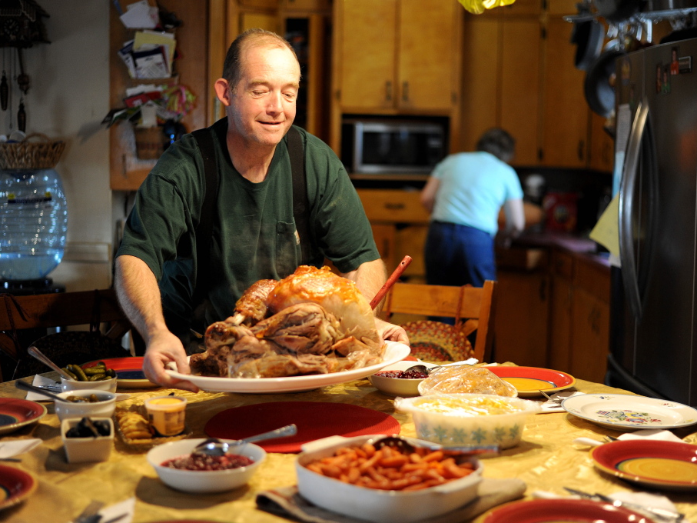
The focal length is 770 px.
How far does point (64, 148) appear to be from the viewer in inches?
138

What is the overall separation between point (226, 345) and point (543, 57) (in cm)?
442

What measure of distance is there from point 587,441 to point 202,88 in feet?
8.91

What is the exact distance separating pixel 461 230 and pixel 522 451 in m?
2.98

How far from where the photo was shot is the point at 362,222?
223cm

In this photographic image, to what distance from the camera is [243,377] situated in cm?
135

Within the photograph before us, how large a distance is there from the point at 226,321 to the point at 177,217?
1.76 ft

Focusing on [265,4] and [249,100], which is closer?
[249,100]

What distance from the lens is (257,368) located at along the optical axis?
4.47 feet

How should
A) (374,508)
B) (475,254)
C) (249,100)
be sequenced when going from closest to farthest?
(374,508) < (249,100) < (475,254)

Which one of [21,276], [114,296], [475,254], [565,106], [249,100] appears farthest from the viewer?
[565,106]

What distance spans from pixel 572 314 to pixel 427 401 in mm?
3370

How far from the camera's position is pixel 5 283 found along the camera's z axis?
3.30 metres

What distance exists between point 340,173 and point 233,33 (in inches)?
111

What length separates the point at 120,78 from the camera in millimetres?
3507

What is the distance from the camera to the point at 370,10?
492 centimetres

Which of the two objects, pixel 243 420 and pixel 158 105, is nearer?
pixel 243 420

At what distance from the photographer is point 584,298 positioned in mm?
4228

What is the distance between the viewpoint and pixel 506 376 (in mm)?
1843

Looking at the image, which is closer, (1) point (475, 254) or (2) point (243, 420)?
(2) point (243, 420)

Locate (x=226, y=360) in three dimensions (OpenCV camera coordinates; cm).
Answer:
(-23, 18, 142)

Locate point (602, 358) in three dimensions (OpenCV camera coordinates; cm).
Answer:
(132, 51, 396)

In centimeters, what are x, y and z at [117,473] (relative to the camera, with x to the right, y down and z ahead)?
(-37, 33, 122)
